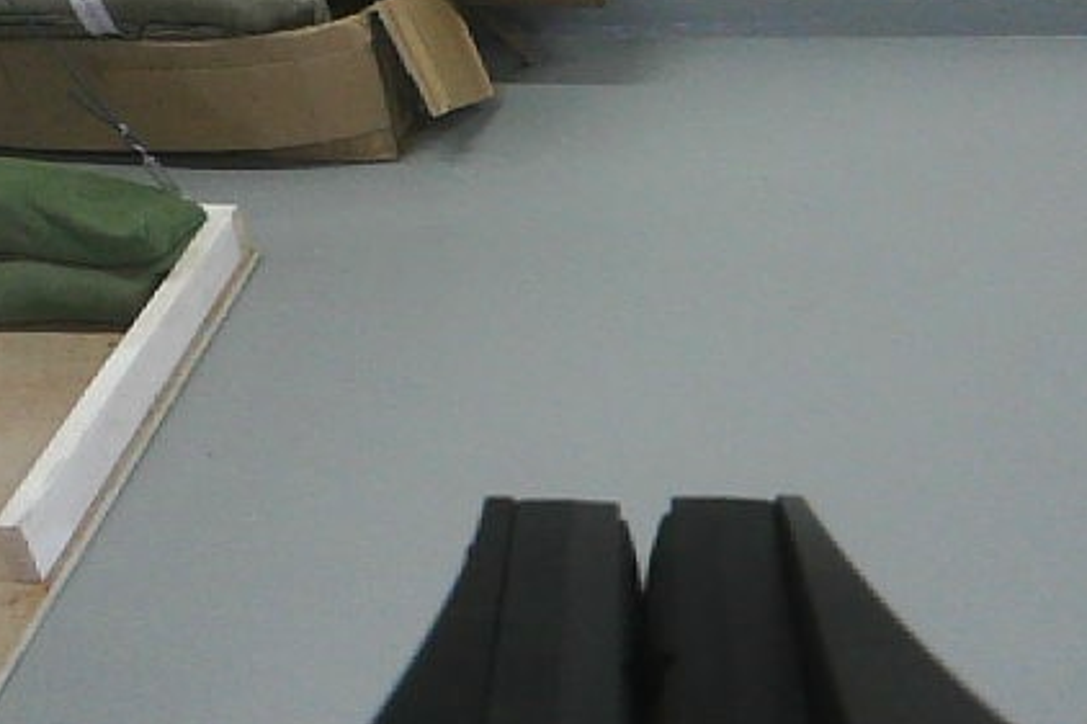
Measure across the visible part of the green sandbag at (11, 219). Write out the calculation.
True size ≈ 13.3 cm
Opposite edges: (10, 257), (15, 159)
Apparent size = √((15 - 10)² + (257 - 159)²) = 98 px
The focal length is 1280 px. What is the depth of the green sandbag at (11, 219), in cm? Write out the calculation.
Distance from the camera = focal length · true size / apparent size = 1280 · 13.3 / 98 = 173.7 cm
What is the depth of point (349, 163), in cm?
215.4
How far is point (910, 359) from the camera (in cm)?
164.8
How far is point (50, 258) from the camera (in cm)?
167.6
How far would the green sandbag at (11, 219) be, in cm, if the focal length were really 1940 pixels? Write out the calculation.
Distance from the camera = focal length · true size / apparent size = 1940 · 13.3 / 98 = 263.3 cm
